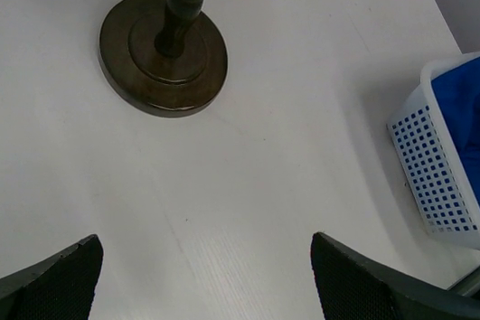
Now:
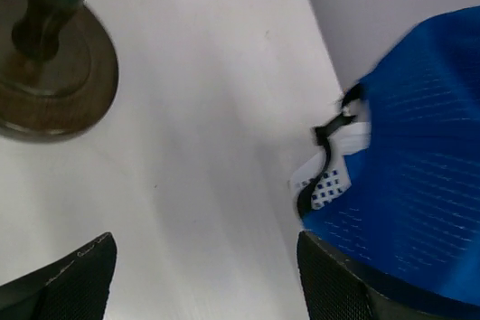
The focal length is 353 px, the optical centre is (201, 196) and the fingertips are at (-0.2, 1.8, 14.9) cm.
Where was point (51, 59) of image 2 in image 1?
[180, 56]
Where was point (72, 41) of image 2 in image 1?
[193, 40]
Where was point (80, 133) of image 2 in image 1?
[205, 105]
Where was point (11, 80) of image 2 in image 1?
[157, 76]
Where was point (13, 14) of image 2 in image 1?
[154, 29]
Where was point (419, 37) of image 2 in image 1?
out of view
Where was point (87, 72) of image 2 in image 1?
[205, 60]
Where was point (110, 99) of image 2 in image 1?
[223, 77]
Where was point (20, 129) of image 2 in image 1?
[168, 109]
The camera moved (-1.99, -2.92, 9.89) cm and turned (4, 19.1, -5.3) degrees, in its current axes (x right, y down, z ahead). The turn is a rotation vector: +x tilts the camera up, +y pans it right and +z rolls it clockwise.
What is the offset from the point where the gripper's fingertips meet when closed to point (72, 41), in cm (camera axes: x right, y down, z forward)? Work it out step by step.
Match in image 1: (193, 40)
Lens distortion: small
Without the rotation = (193, 40) rotated by (-4, -19.1, 5.3) degrees = (86, 55)
Disparity in x = 86 − 72 = 14 px
Pixels from centre = 86 − 201 = -115 px
Depth = (focal length × move right − pixels from centre × move ahead) ÷ disparity = (353 × (-1.99) − (-115) × 9.89) ÷ 14 = (-702.47 − (-1137.35)) ÷ 14 = 434.88 ÷ 14 = 31.1 cm
Right of the camera = (x − centre x) × depth ÷ focal length = (72 − 201) × 31.1 ÷ 353 = -11.4 cm
Down from the camera = (y − centre y) × depth ÷ focal length = (41 − 196) × 31.1 ÷ 353 = -13.7 cm
From the fingertips = (right, down, depth) − fingertips = (-11.4, -13.7, 31.1) − (-0.2, 1.8, 14.9) = (-11.2, -15.5, 16.2) cm
If I closed now, would that point be between the fingertips? no
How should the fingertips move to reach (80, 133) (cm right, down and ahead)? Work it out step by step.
Match in image 1: (205, 105)
Lens distortion: small
Without the rotation = (205, 105) rotated by (-4, -19.1, 5.3) degrees = (92, 122)
Disparity in x = 92 − 80 = 12 px
Pixels from centre = 92 − 201 = -109 px
Depth = (focal length × move right − pixels from centre × move ahead) ÷ disparity = (353 × (-1.99) − (-109) × 9.89) ÷ 12 = (-702.47 − (-1078.01)) ÷ 12 = 375.54 ÷ 12 = 31.3 cm
Right of the camera = (x − centre x) × depth ÷ focal length = (80 − 201) × 31.3 ÷ 353 = -10.7 cm
Down from the camera = (y − centre y) × depth ÷ focal length = (133 − 196) × 31.3 ÷ 353 = -5.6 cm
From the fingertips = (right, down, depth) − fingertips = (-10.7, -5.6, 31.3) − (-0.2, 1.8, 14.9) = (-10.5, -7.4, 16.4) cm
If I closed now, would that point be between the fingertips? no
